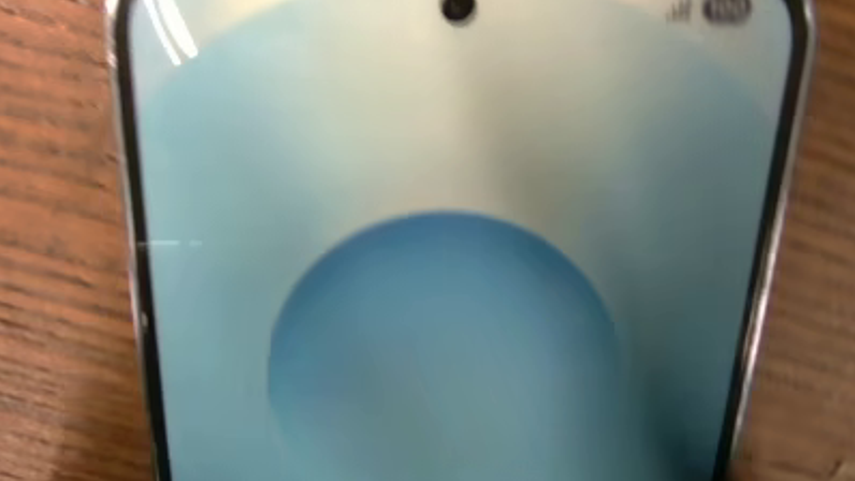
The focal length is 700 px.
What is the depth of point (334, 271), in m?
0.08
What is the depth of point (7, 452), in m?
0.09
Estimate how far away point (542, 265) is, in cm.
8.3
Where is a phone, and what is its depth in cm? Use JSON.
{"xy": [458, 136], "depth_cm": 7.9}
